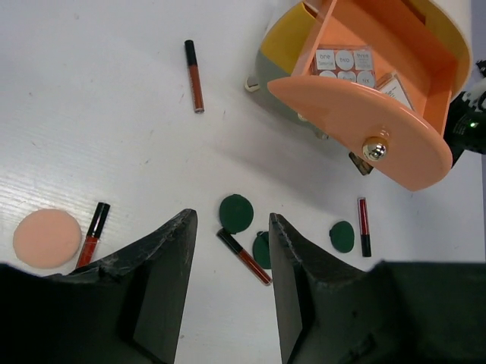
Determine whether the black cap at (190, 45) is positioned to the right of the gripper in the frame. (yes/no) no
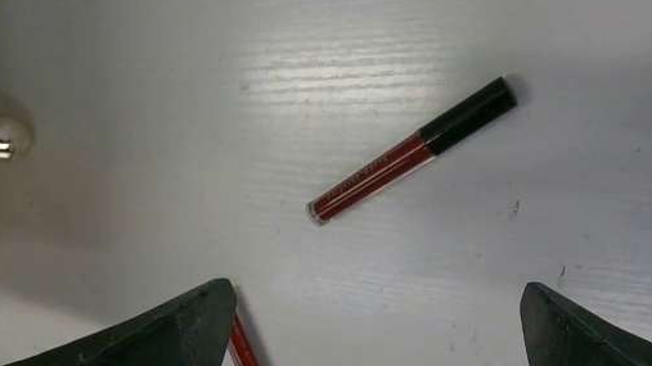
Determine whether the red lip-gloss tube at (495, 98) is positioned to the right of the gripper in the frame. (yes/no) yes
